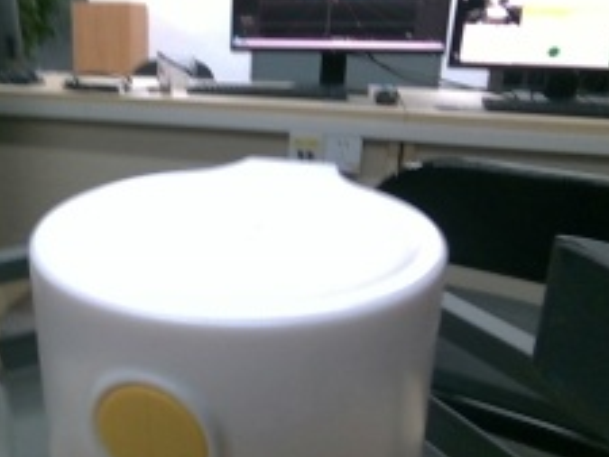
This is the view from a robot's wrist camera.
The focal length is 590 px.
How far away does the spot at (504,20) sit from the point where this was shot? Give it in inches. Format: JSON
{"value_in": 62.9}
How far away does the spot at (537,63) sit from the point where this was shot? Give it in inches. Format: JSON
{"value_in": 63.6}
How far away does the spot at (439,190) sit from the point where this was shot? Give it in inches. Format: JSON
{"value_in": 33.4}
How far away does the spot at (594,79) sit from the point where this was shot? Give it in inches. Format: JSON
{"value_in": 66.4}
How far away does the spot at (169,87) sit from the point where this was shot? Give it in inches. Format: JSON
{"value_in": 63.9}
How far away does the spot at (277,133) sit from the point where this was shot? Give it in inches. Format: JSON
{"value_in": 57.9}
